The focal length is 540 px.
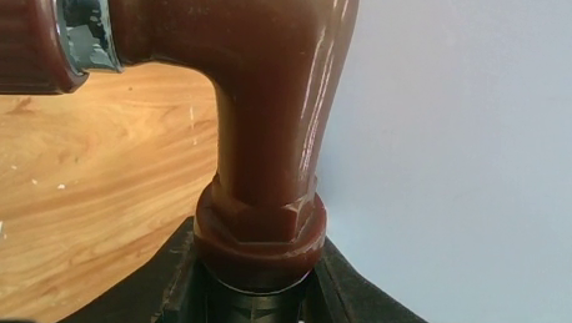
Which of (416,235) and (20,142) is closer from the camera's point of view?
(20,142)

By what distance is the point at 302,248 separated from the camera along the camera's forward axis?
10.2cm

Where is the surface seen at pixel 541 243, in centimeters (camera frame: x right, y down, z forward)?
(37.4, 12.1, 80.8)

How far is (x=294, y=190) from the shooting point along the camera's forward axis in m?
0.097

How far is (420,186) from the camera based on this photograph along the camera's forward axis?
0.870 metres

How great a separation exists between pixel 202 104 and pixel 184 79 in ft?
0.143

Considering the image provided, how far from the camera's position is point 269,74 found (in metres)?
0.083

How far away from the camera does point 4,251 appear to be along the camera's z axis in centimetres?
37.5

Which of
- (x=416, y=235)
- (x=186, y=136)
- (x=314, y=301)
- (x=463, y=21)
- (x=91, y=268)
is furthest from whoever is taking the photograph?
(x=416, y=235)

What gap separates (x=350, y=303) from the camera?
87 millimetres

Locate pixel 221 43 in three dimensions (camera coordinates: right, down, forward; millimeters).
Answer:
(-10, -18, 80)

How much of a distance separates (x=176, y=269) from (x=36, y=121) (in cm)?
34.6

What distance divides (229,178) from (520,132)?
2.559 ft

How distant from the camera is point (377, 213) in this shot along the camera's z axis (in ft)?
2.980

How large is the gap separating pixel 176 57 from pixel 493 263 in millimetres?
846

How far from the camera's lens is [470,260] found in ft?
2.809

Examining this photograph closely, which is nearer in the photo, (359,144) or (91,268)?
(91,268)

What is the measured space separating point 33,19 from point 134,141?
0.438 m

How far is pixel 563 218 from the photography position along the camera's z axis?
789 mm

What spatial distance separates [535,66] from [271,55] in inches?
30.80

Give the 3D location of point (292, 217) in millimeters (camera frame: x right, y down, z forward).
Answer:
(1, 10, 99)

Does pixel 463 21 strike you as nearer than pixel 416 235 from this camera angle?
Yes

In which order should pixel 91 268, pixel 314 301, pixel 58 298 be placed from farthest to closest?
pixel 91 268, pixel 58 298, pixel 314 301
